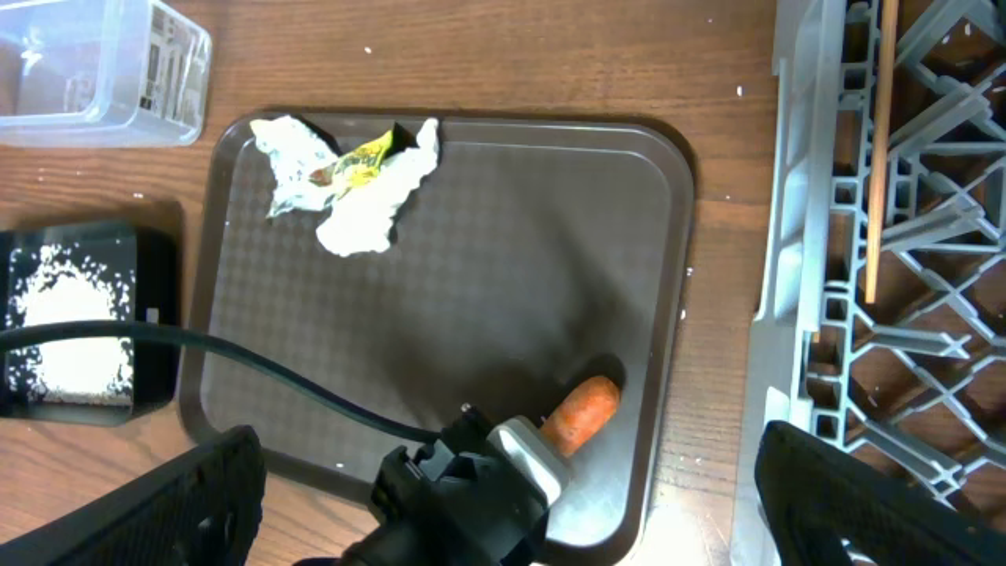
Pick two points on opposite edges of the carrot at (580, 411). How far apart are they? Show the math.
Actual size ≈ 2.8 cm
Edges: (567, 398), (599, 430)
Apparent size = √((599 - 567)² + (430 - 398)²) = 45 px
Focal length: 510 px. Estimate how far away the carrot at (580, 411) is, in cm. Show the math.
Distance = focal length · actual size / apparent size = 510 · 2.8 / 45 = 31.7 cm
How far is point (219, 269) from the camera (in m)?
0.465
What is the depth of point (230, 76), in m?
0.476
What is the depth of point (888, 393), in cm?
28.8
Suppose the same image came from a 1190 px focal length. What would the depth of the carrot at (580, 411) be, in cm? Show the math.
Distance = focal length · actual size / apparent size = 1190 · 2.8 / 45 = 74.0 cm
